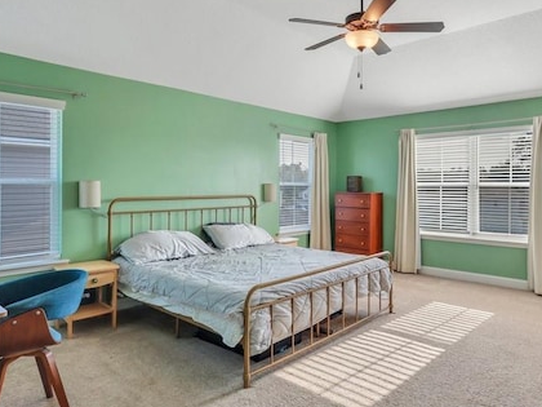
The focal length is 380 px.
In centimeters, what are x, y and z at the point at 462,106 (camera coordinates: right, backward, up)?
(295, -560, 149)

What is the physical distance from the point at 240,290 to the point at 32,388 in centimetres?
160

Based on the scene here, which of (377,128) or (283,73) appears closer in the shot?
(283,73)

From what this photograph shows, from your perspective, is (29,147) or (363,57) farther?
(363,57)

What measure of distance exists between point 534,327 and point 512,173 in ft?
7.80

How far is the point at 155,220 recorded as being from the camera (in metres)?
4.89

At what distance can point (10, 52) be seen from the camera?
3817 millimetres

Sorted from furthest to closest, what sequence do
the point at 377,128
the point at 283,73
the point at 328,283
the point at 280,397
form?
the point at 377,128 > the point at 283,73 > the point at 328,283 > the point at 280,397

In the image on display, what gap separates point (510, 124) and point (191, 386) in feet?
17.1

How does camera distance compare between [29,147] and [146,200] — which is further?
[146,200]

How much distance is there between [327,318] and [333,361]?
444mm

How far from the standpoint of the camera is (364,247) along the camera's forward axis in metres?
6.42

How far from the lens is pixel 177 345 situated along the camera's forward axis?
363 centimetres

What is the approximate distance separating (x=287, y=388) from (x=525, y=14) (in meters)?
4.30

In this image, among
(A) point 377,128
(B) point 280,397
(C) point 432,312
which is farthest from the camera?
(A) point 377,128

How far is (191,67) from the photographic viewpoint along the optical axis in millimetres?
4718

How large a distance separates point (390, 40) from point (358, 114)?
2.06 m

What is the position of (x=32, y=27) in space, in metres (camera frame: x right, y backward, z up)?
(-2.14, -3.65, 1.59)

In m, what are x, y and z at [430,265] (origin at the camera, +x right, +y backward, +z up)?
(2.63, -6.09, -1.01)

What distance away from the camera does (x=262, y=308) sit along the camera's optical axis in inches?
114

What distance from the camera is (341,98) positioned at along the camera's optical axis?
6441 mm

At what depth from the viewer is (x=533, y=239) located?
191 inches

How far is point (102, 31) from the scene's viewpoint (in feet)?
12.8
